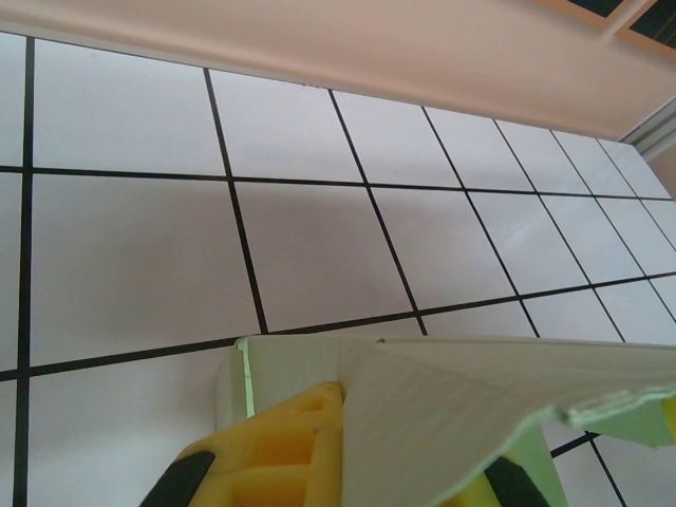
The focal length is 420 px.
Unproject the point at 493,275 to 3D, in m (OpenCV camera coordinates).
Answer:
(0.118, 0.014, 0.313)

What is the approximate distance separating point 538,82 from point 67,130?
454mm

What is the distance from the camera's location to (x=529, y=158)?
433mm

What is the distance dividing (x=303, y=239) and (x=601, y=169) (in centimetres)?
43.1

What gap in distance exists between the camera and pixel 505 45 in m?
0.40

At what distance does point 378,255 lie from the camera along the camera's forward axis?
27.2 centimetres

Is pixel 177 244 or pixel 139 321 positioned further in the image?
pixel 177 244

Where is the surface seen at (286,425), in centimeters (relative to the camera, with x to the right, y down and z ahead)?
(-0.9, 3.0, 7.3)

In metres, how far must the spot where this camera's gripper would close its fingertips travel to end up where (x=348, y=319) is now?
0.14

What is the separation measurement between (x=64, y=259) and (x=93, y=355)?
4.8 cm

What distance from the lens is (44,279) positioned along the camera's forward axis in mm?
181

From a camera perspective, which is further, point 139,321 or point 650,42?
point 650,42

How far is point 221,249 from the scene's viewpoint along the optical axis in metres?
0.23

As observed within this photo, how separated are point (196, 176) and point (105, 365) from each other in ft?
0.38

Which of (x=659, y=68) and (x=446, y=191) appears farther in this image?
(x=659, y=68)

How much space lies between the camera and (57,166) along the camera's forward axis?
20.9cm

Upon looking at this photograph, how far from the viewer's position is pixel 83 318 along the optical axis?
18.0 cm

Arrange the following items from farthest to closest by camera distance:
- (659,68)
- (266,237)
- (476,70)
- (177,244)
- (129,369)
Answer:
1. (659,68)
2. (476,70)
3. (266,237)
4. (177,244)
5. (129,369)

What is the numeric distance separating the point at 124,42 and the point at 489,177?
307 mm

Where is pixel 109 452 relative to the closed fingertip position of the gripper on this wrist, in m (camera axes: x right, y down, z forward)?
(-0.089, 0.042, 0.066)

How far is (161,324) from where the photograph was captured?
0.19m

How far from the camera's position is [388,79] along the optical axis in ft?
1.27

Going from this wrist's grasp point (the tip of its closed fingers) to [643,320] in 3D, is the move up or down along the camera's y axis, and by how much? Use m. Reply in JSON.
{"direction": "down", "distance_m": 0.024}

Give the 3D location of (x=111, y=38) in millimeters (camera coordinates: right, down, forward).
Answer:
(-147, -142, 270)

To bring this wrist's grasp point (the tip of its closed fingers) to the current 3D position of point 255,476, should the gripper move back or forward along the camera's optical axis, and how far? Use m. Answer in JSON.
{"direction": "back", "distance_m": 0.035}

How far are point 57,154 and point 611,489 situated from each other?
1.223ft

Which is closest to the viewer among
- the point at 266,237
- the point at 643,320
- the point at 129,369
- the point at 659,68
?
the point at 129,369
